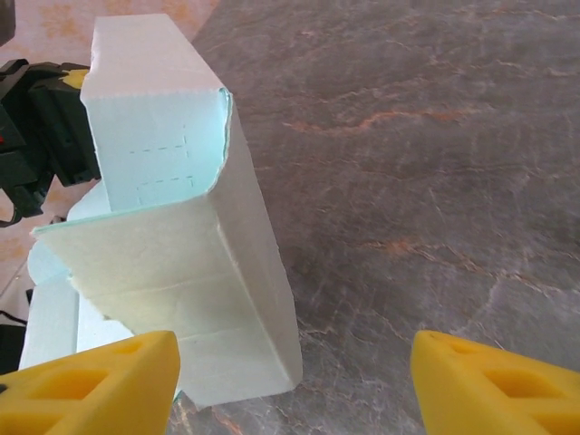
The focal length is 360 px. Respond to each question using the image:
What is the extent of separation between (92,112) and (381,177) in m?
0.205

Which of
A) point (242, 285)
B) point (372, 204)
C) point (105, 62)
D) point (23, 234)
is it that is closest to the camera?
point (242, 285)

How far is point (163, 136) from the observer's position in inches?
3.97

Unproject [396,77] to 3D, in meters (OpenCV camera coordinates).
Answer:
(0.084, -0.113, 0.290)

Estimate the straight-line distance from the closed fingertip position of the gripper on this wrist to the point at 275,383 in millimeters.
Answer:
45

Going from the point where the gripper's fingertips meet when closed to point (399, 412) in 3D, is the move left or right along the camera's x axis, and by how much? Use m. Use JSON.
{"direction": "right", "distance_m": 0.059}

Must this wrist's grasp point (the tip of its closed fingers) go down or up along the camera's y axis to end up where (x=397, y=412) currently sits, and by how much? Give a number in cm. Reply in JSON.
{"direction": "down", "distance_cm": 7.6}

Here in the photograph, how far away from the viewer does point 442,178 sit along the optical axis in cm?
23.2

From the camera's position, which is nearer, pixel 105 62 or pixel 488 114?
pixel 105 62

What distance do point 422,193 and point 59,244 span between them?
0.210 m

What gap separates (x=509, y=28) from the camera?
9.55 inches

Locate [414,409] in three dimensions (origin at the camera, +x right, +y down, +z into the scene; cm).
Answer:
(6.6, 10.7, 19.2)

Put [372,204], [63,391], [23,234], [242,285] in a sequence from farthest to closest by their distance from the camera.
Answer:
[23,234] → [372,204] → [242,285] → [63,391]

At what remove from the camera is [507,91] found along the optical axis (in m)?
0.227

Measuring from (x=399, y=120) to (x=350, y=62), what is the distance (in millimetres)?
96

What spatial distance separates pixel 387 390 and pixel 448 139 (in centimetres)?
16.6

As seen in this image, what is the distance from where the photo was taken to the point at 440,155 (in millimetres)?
240

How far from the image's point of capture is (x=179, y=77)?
109mm

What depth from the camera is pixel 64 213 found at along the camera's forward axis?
2.303ft

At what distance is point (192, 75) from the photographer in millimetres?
110

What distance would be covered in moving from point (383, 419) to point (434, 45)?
0.268 metres

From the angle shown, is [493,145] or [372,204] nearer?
[493,145]

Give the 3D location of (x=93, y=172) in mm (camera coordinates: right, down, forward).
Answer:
(-127, -27, 224)

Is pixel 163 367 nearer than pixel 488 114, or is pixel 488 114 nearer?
pixel 163 367

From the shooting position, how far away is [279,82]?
39.1cm

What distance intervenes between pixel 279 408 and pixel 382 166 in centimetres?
18.7

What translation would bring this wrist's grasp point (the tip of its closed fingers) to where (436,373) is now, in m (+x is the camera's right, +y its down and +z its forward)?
(0.032, 0.001, -0.014)
